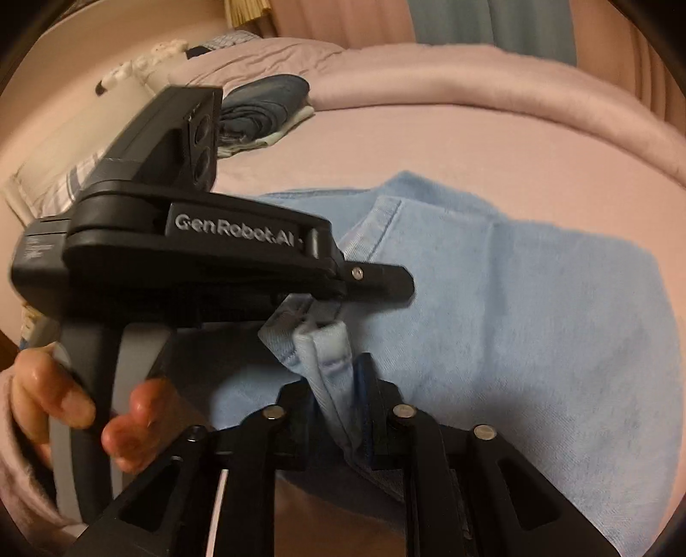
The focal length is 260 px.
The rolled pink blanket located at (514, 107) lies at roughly 24 cm from the camera.
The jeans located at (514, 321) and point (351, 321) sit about 9 cm from each other.
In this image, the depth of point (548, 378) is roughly 9 cm.
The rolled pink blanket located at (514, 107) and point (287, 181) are 33 cm apart.
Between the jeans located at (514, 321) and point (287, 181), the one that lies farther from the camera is point (287, 181).
